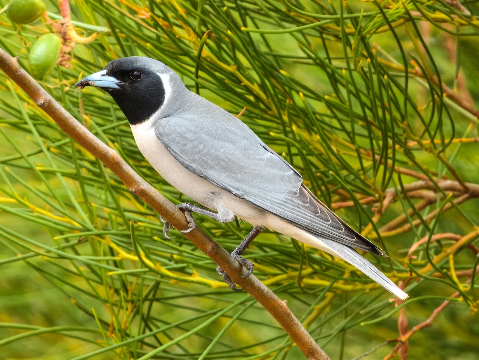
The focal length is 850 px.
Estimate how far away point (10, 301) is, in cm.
52.6
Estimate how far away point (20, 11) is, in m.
0.307
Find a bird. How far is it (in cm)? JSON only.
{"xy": [225, 164], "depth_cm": 42.2}
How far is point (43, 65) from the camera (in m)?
0.311
